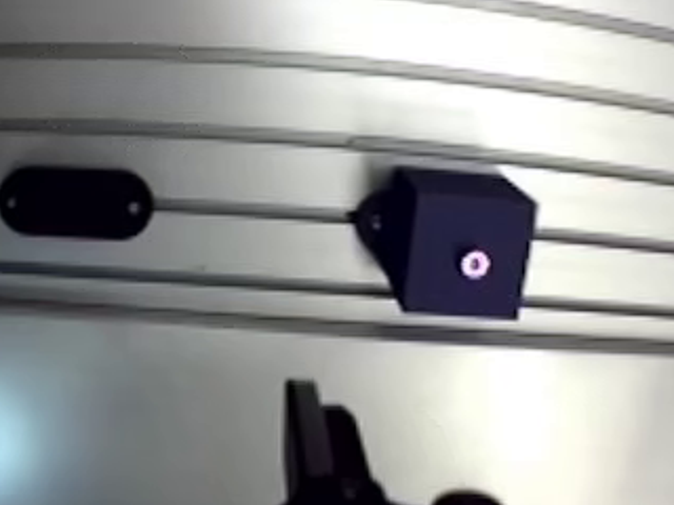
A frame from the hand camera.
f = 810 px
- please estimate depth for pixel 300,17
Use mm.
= 489
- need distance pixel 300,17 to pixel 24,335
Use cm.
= 28.4
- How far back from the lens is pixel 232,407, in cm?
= 56.1
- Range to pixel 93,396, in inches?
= 21.6
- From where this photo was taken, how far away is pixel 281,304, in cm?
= 55.0
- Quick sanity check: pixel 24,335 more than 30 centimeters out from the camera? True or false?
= true
